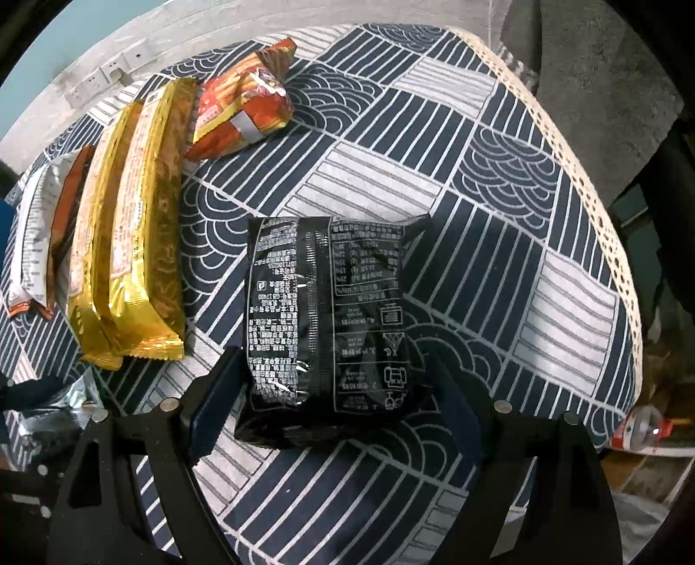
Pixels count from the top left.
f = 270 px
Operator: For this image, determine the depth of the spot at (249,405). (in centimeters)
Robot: about 9.2 cm
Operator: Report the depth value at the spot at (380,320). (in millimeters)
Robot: about 98 mm
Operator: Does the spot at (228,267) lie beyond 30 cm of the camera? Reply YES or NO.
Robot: NO
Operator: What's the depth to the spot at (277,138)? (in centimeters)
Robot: about 16.0 cm
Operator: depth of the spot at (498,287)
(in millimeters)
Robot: about 125 mm
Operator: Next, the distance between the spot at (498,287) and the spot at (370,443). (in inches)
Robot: about 4.0 in
